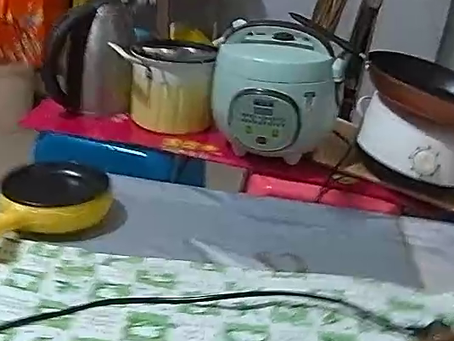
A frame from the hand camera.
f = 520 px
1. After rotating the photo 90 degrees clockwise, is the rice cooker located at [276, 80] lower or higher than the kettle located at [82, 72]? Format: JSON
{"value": "lower"}
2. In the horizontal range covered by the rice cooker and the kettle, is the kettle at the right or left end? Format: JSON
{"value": "left"}
